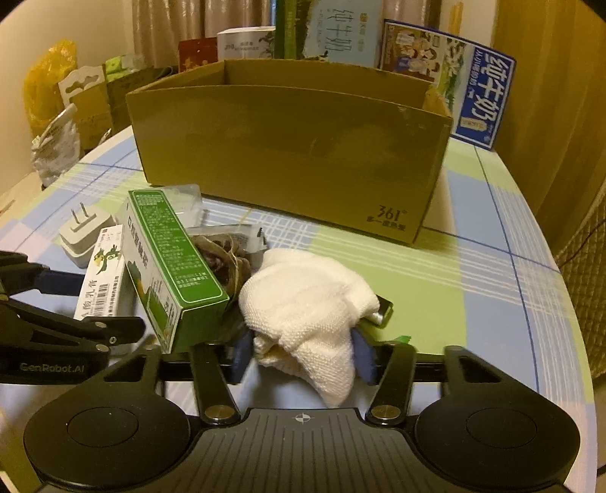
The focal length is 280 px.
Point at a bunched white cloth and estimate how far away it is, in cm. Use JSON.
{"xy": [303, 314], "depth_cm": 12.1}
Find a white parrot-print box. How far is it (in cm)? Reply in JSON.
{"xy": [102, 273], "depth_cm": 18.3}
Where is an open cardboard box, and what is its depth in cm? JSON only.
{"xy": [292, 151], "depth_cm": 23.4}
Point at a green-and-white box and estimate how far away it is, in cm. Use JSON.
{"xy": [171, 265], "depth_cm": 14.6}
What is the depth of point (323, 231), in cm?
27.5
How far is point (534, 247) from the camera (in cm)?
27.6
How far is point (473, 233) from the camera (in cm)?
28.5
